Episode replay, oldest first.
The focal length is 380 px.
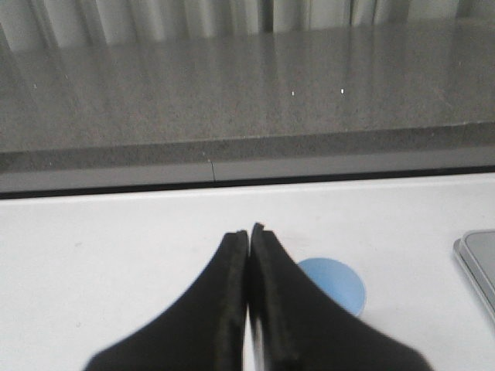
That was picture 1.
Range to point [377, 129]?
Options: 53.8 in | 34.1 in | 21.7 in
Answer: 21.7 in
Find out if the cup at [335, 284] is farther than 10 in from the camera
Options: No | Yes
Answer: Yes
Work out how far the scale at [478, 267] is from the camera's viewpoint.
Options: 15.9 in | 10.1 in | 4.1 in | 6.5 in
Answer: 15.9 in
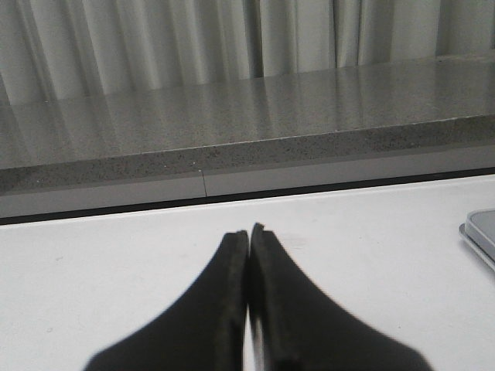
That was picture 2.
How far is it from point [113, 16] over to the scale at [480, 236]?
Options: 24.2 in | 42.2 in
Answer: 42.2 in
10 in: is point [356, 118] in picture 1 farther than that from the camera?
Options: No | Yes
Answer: Yes
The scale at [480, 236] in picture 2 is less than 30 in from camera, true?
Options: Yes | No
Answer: Yes
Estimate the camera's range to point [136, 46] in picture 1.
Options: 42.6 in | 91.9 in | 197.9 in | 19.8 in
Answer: 42.6 in
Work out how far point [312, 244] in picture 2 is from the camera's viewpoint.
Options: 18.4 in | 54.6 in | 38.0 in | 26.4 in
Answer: 18.4 in
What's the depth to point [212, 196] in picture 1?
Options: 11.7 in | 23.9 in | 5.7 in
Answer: 23.9 in
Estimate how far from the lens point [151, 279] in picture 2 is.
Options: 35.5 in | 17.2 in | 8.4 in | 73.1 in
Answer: 17.2 in
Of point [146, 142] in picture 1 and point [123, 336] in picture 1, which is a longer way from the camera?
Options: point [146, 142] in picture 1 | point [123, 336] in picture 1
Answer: point [146, 142] in picture 1
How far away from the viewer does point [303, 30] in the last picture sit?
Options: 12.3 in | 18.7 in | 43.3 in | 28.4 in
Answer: 43.3 in
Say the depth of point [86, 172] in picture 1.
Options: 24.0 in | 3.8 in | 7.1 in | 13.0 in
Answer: 24.0 in
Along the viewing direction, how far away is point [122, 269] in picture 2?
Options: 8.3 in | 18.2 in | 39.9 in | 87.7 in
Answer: 18.2 in
